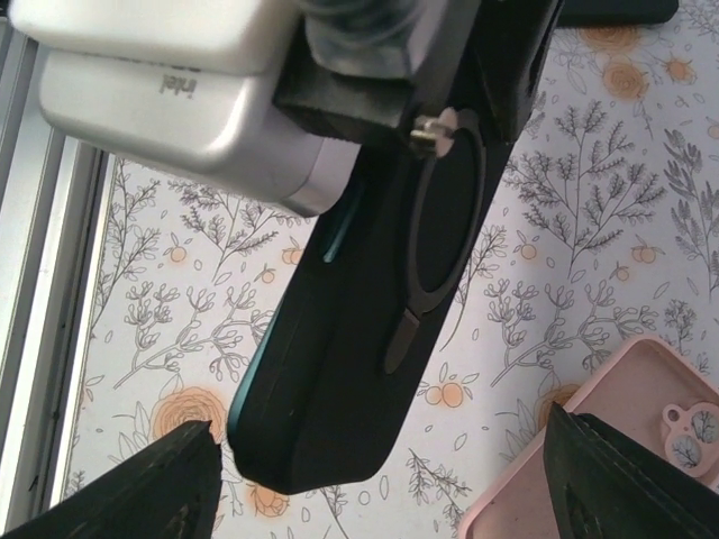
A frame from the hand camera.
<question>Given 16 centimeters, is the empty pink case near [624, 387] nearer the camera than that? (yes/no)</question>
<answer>No.</answer>
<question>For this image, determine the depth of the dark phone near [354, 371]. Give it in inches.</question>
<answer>4.3 inches.</answer>
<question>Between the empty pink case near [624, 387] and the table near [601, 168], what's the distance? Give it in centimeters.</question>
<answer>13.2 centimeters.</answer>
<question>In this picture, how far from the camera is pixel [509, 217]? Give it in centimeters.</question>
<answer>28.2 centimeters.</answer>
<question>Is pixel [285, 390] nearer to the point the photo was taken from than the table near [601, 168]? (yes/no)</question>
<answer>Yes.</answer>
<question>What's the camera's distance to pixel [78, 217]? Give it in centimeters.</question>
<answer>29.4 centimeters.</answer>
